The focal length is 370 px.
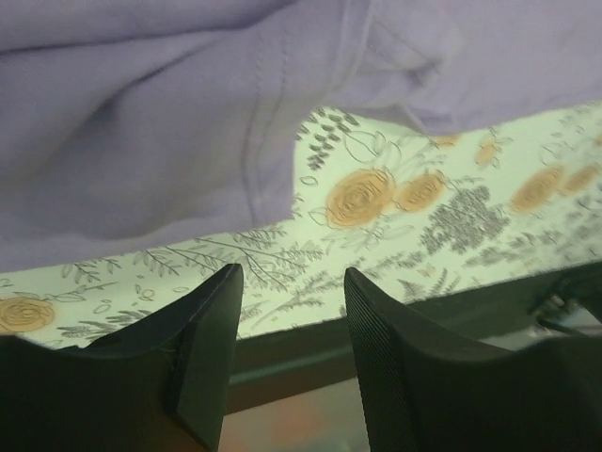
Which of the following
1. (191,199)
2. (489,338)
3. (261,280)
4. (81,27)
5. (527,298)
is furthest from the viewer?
(489,338)

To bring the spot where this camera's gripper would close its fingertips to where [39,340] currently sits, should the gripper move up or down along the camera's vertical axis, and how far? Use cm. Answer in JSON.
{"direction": "down", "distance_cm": 3.9}

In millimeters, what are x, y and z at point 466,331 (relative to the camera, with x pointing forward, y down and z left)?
(407, 114, -192)

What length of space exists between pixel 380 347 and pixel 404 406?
0.019 meters

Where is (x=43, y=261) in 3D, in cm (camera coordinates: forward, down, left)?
(15.0, 1.3, 10.3)

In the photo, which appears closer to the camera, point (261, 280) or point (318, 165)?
point (318, 165)

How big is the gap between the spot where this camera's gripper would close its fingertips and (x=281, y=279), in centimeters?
7.4

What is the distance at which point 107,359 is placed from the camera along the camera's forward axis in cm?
4.5

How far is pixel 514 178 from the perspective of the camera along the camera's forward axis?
235 mm

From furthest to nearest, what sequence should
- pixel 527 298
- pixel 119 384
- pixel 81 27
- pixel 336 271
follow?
pixel 527 298
pixel 336 271
pixel 81 27
pixel 119 384

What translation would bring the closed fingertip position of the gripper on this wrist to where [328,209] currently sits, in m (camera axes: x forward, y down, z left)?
(0.045, -0.028, -0.020)

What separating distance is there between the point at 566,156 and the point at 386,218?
0.134 m

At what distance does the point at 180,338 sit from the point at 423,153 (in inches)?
6.26

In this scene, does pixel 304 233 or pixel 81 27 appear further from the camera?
pixel 304 233

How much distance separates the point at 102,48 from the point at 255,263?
12.7cm

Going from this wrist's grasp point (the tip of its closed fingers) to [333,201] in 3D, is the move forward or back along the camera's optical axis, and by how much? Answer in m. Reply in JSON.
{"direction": "forward", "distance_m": 0.043}

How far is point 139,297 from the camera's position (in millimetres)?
189

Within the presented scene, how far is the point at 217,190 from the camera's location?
0.157 meters

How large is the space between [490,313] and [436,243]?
0.638 ft

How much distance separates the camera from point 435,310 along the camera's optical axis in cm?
33.6

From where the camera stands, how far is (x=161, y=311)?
96mm

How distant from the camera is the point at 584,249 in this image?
0.362 metres

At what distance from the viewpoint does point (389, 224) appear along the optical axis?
22.2 centimetres

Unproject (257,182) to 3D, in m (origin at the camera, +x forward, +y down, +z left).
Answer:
(0.160, -0.020, 0.016)

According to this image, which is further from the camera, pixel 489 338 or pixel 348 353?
pixel 489 338

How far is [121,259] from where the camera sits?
0.168 metres

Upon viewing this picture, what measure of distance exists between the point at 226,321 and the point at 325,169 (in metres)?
0.088
